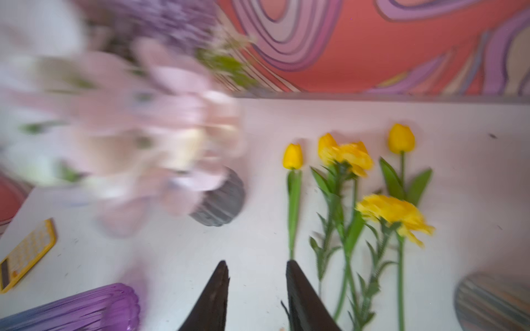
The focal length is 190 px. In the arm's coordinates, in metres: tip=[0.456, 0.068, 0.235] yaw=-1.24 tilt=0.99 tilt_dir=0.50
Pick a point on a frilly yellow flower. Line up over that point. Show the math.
Frilly yellow flower: pixel (378, 207)
Where the gripper would land: (292, 273)
Offset right in the picture ≈ 0.118 m
Offset up in the picture ≈ 0.067 m
Picture right, in the arm's axes = (cos(yaw), sin(yaw)) = (cos(-1.24), sin(-1.24)) = (0.325, -0.946)
Picture up, in the arm's axes = (-sin(yaw), cos(yaw)) = (0.946, 0.325)
Move = offset right × picture right + offset up × picture up = 0.118 × (0.325, -0.946) + 0.067 × (0.946, 0.325) = (0.102, -0.090) m
New position = tip + move = (0.456, 0.068) + (0.102, -0.090) = (0.558, -0.022) m
Distance to move = √(0.102² + (-0.090)²) = 0.136 m
Lined up to begin with (within 0.02 m)? 0.136 ≥ 0.02, so no
